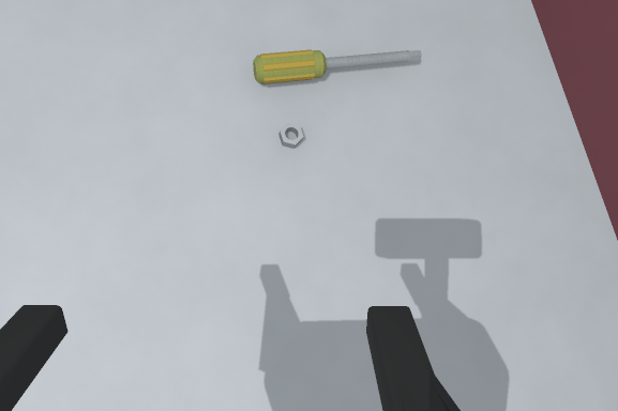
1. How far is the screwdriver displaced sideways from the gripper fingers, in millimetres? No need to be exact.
36 millimeters to the right, roughly.
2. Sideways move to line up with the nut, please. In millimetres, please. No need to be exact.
Probably 18 millimeters to the right.
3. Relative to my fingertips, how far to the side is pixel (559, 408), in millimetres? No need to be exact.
Close to 215 millimeters to the right.
